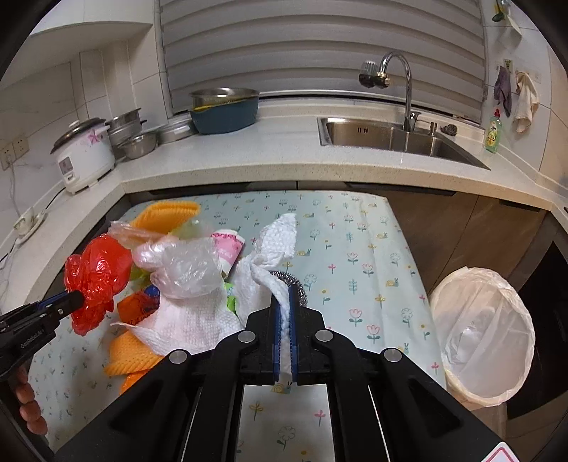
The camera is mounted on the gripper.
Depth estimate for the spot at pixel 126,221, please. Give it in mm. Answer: The depth is 471 mm.
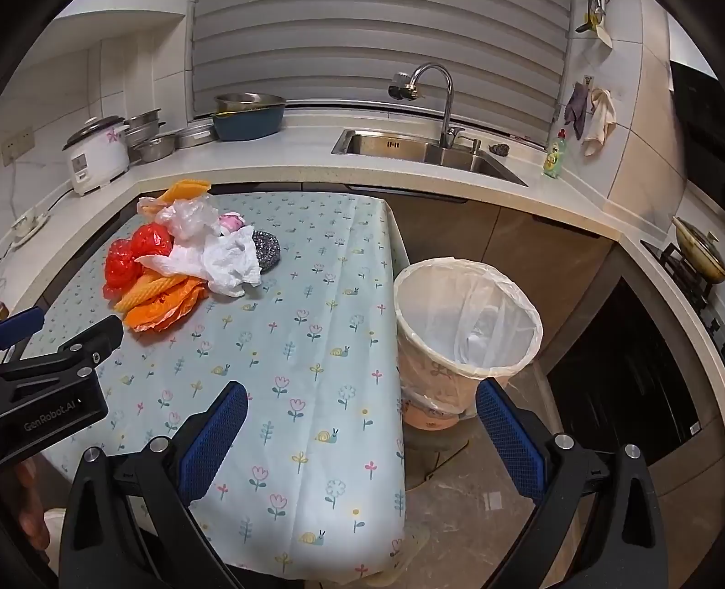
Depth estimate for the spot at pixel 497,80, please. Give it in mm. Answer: The depth is 844 mm.
